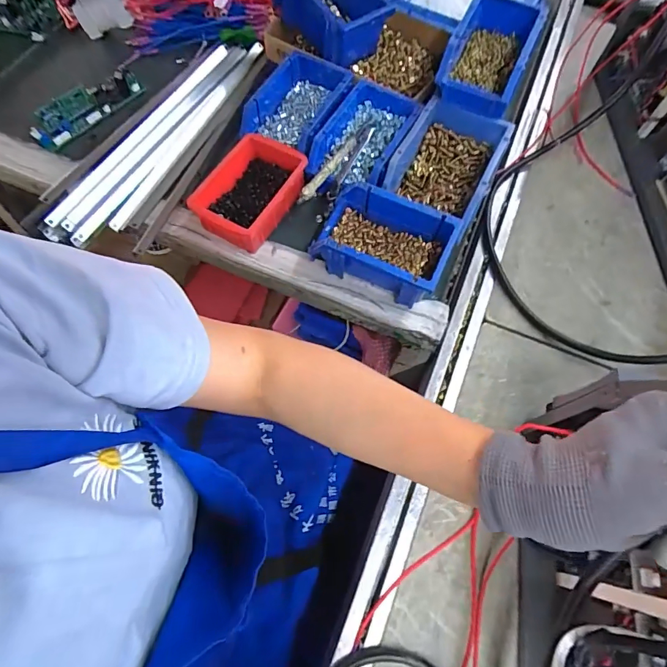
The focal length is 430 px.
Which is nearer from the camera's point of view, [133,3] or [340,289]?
[340,289]

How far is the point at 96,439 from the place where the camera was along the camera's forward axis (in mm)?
224

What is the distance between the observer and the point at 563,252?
0.615 metres

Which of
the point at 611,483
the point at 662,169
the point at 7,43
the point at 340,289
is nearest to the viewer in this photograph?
the point at 611,483

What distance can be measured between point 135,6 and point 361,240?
0.571m

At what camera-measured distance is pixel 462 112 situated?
578 mm

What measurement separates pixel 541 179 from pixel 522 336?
0.278 meters

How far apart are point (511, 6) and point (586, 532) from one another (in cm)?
68.4

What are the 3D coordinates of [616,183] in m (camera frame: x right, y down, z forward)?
(0.438, -0.231, 0.658)

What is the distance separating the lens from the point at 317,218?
1.917ft

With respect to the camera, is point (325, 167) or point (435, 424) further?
point (325, 167)

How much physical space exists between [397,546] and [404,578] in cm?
3.1

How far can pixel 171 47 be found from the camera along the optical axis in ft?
2.317

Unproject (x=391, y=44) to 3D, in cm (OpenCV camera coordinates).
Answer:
(9.2, -45.6, 67.3)

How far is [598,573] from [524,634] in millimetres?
189

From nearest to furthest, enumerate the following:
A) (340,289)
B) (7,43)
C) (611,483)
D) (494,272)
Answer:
(611,483), (340,289), (494,272), (7,43)

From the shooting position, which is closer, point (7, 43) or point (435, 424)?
point (435, 424)

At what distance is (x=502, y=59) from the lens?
1.975ft

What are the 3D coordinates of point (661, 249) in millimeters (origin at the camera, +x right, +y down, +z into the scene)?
(490, -126, 636)

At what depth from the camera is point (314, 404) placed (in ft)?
1.004

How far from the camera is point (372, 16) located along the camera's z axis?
1.958ft

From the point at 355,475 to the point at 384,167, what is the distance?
0.438 m

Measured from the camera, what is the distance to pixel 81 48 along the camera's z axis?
27.88 inches
